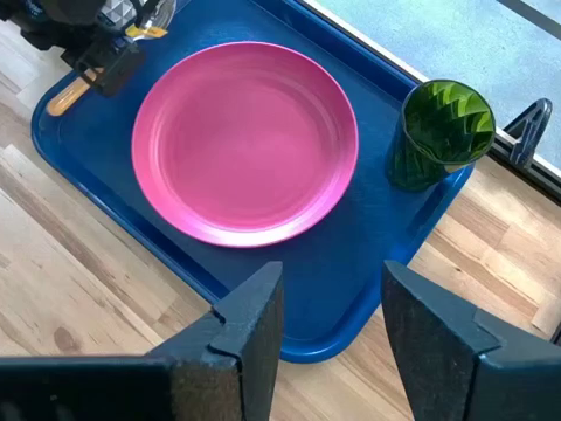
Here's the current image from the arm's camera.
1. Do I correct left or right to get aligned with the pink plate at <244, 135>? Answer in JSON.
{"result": "left"}
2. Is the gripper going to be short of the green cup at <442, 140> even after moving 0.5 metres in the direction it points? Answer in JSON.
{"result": false}
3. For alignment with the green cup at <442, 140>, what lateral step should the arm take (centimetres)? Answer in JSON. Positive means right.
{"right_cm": 14.9}
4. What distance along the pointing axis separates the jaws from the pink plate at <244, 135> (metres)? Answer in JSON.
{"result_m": 0.363}
